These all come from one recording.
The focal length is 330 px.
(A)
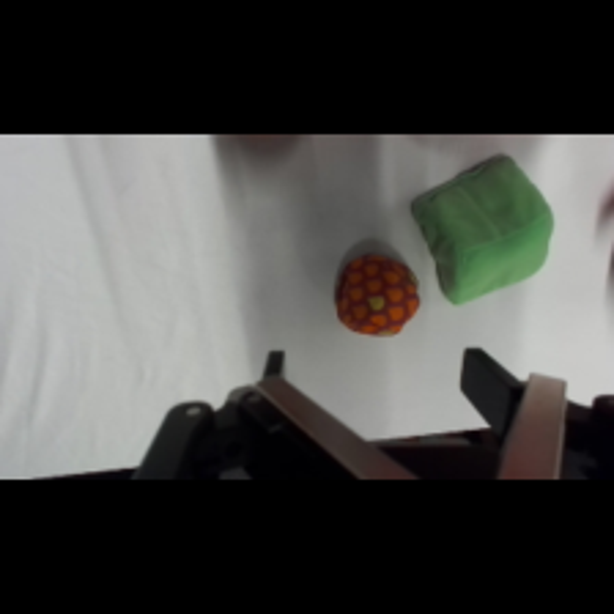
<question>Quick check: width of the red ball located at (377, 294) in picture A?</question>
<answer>62 mm.</answer>
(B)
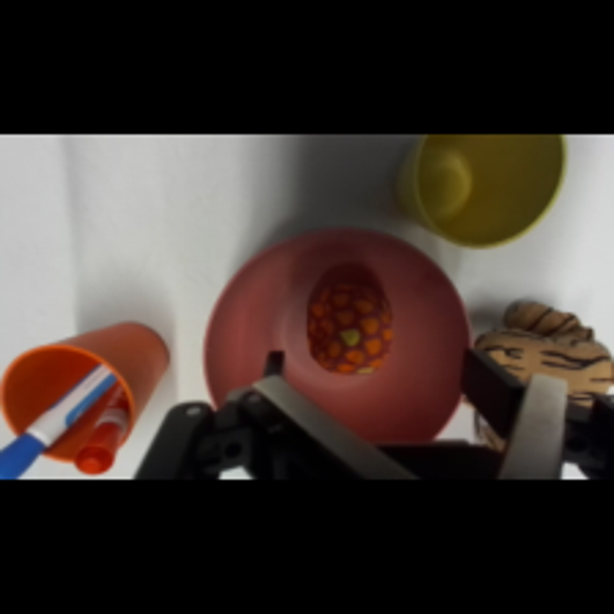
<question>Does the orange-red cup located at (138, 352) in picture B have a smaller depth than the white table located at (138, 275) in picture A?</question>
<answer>Yes.</answer>
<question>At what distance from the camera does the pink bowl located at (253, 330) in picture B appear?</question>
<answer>252 mm.</answer>
